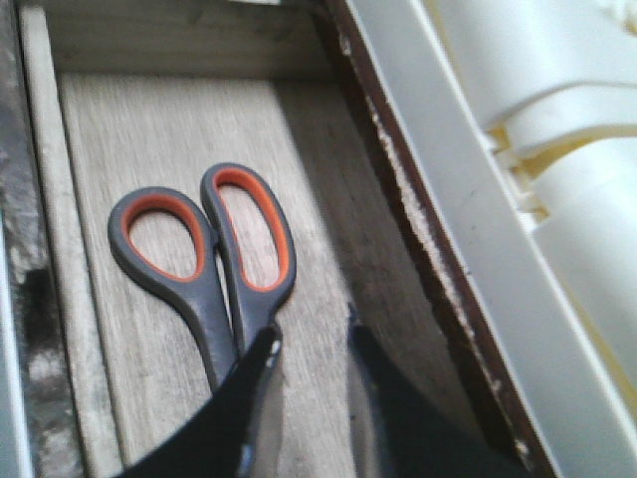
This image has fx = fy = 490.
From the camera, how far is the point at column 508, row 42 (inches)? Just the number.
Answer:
5.7
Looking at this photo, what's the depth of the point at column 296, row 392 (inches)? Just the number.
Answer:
8.1
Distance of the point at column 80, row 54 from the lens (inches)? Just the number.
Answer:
8.9
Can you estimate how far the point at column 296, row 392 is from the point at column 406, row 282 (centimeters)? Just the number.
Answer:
8.5
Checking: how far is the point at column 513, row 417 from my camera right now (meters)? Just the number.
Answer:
0.143
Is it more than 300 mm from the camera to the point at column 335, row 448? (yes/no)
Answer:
No
